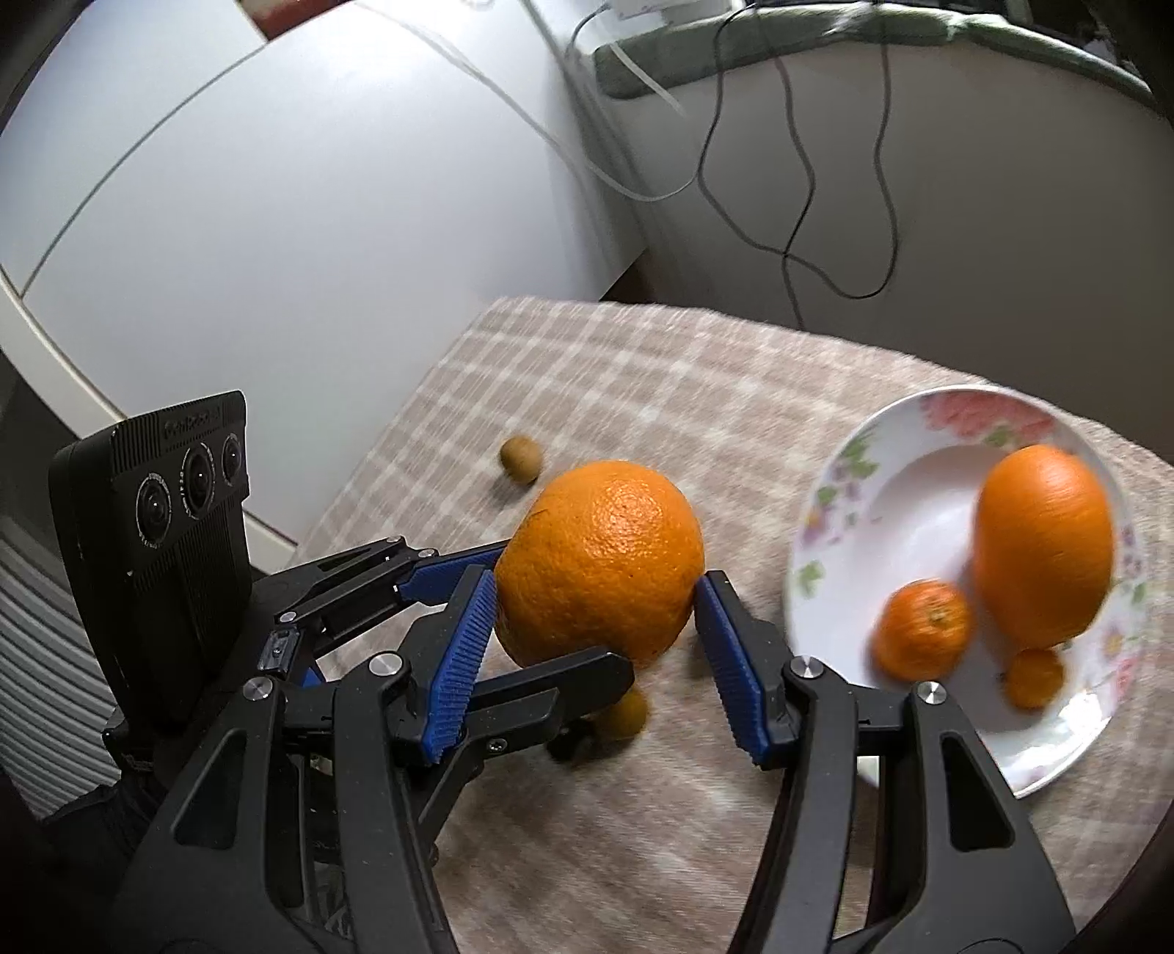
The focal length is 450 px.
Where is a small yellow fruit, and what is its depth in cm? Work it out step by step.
Location: (519, 455)
Edge pixels: (504, 441), (538, 475)
Size in the image = √((538 − 504)² + (475 − 441)²) = 48 px
Real size ≈ 2.9 cm
Depth = focal length × real size ÷ size in the image = 450 × 2.9 ÷ 48 = 27.2 cm
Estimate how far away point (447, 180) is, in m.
0.388
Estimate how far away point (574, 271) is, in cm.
55.5
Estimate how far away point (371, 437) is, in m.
0.418
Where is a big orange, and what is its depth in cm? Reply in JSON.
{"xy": [605, 561], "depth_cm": 10.9}
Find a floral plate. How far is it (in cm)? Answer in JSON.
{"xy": [890, 505], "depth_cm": 16.5}
